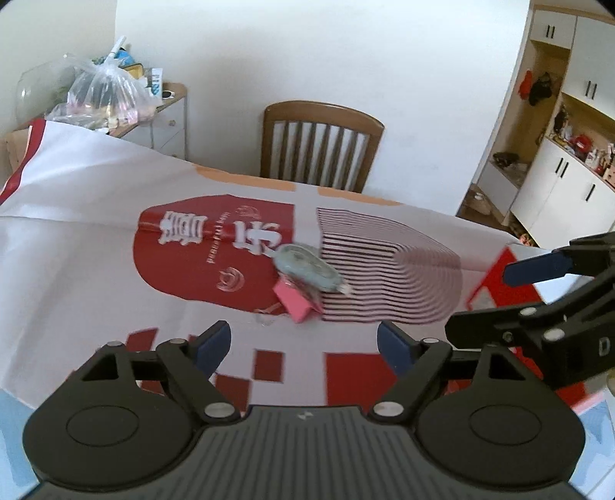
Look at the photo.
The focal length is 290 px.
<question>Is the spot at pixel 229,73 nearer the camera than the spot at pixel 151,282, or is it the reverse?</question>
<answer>the spot at pixel 151,282</answer>
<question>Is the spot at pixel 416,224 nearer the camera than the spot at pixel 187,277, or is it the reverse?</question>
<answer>the spot at pixel 187,277</answer>
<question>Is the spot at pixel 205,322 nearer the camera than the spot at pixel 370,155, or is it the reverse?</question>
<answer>the spot at pixel 205,322</answer>
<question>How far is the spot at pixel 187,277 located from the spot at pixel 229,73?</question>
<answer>91.2 centimetres</answer>
